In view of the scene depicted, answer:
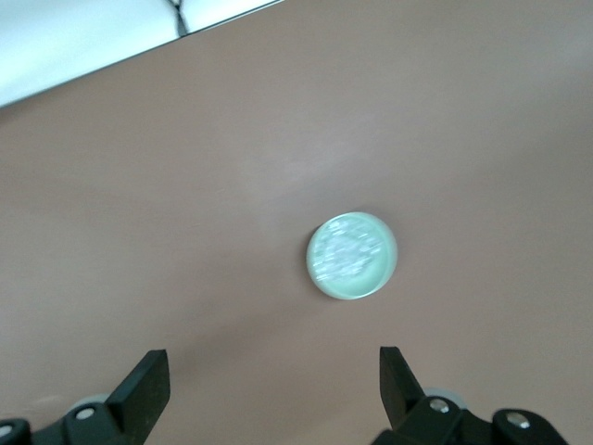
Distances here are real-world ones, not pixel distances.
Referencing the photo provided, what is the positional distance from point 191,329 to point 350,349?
270 mm

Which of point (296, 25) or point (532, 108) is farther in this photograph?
point (532, 108)

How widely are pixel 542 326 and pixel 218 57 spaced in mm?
741

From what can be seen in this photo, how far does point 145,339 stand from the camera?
580mm

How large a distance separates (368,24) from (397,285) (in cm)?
44.9

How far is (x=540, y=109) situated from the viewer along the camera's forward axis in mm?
641

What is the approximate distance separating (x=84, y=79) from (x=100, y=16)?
10.0cm

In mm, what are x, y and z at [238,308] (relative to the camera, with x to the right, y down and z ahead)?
(-99, 140, 594)

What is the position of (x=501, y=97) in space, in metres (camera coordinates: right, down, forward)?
(0.362, -0.225, 0.633)

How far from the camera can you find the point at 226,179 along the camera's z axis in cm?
58.9

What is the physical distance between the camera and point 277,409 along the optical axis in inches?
23.74

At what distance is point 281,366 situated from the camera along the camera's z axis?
60.2cm

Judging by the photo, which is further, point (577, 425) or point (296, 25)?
point (577, 425)

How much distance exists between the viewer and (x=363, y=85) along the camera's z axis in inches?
23.95

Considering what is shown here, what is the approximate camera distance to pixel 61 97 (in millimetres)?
561

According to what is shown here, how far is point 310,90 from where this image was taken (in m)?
0.600

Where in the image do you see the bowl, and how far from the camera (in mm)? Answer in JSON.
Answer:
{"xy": [352, 257], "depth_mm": 587}
